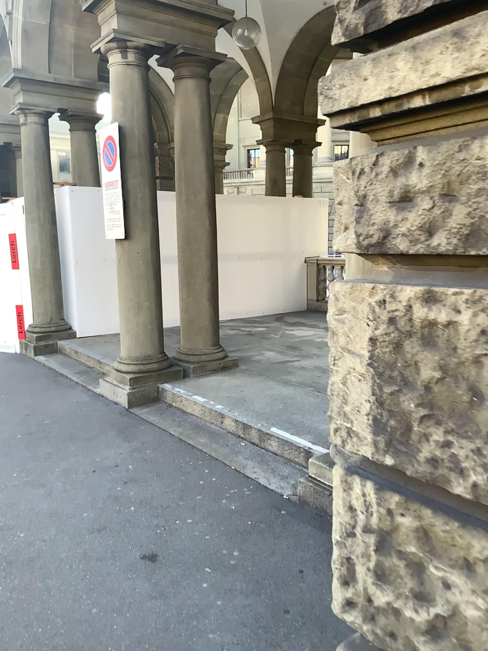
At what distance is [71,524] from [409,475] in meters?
2.22

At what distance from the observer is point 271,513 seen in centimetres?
299

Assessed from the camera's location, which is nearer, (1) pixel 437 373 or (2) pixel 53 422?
(1) pixel 437 373

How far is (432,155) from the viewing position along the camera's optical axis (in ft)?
3.79

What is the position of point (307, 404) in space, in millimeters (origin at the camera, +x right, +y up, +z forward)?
(508, -676, 4250)

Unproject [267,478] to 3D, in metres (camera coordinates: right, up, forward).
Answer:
(0.15, -1.01, 3.43)

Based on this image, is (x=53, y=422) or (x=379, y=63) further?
(x=53, y=422)

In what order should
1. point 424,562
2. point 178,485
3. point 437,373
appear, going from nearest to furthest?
point 437,373, point 424,562, point 178,485

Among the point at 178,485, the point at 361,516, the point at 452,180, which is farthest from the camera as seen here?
the point at 178,485

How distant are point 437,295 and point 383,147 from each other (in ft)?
1.27

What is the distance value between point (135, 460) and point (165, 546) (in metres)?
1.16

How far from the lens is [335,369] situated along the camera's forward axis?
1.43 m

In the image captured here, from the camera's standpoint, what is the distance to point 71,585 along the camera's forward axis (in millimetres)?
2398

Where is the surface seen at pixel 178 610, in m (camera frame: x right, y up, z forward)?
(-0.27, -1.20, 2.21)

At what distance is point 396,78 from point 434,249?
376 millimetres

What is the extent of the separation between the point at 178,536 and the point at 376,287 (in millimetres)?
1994

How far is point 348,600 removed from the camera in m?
1.50

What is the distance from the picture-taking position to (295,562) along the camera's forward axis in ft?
8.29

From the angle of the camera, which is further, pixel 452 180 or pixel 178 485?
pixel 178 485

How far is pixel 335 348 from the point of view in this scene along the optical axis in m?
1.41

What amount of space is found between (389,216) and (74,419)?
4.02m

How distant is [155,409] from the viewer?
4910mm

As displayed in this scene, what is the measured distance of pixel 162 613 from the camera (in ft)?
7.22
